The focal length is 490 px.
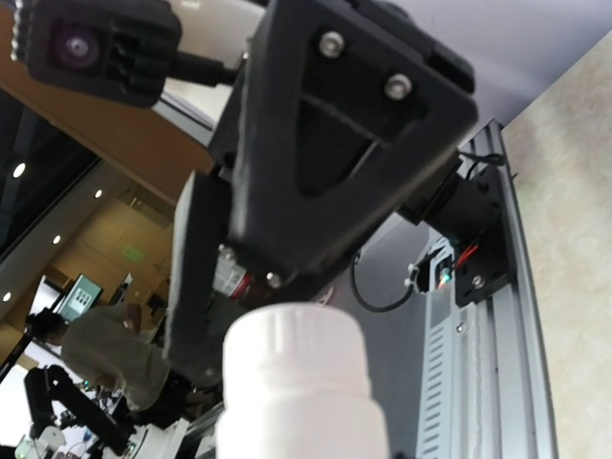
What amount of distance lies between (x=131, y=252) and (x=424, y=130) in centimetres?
491.9

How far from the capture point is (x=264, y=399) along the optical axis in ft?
0.263

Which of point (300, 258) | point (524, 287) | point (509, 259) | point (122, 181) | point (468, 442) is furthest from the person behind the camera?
point (122, 181)

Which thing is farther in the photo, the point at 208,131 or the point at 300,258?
the point at 208,131

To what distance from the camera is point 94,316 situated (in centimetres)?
260.6

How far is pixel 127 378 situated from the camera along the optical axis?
2.550m

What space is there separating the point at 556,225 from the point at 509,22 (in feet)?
0.949

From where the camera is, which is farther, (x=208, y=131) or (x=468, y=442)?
(x=208, y=131)

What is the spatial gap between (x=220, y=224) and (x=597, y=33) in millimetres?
582

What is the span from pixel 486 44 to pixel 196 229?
552 mm

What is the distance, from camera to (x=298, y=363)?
0.274 feet

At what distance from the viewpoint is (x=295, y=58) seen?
103 mm

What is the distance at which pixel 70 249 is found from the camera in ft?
14.748

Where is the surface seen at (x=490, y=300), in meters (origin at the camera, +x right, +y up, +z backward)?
(0.177, -0.066, -0.437)

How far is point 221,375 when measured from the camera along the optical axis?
0.420ft

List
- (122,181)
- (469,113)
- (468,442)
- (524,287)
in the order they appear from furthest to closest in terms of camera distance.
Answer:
(122,181)
(524,287)
(468,442)
(469,113)

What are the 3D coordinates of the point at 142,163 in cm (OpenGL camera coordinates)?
(-53.6, 22.5, -159.1)

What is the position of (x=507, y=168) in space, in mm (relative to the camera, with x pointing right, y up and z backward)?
(241, 71, -544)

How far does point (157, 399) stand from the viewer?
263.6 centimetres

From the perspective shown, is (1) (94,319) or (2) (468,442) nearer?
(2) (468,442)

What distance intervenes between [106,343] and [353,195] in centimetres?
275.2

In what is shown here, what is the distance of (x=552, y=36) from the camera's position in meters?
0.542

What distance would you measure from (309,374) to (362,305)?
0.580 m
